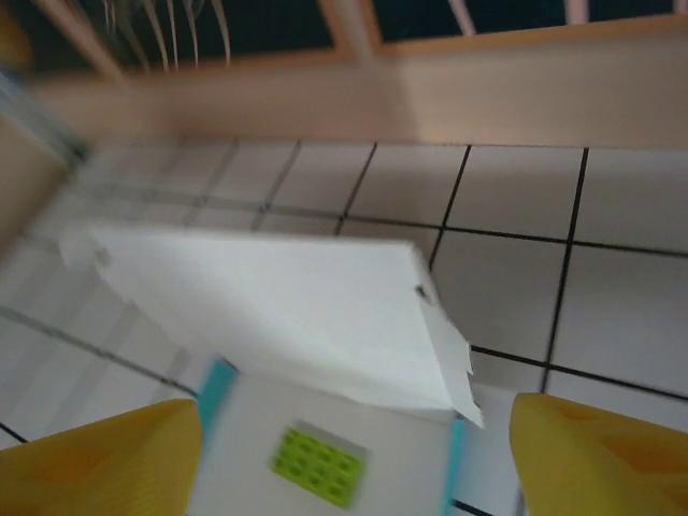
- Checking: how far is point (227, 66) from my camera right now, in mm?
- 442 mm
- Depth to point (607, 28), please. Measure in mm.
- 277 mm
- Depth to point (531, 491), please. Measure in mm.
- 84 mm
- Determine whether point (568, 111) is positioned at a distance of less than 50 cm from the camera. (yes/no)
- Yes
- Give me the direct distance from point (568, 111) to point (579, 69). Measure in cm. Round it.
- 4 cm
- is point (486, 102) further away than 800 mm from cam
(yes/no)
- No
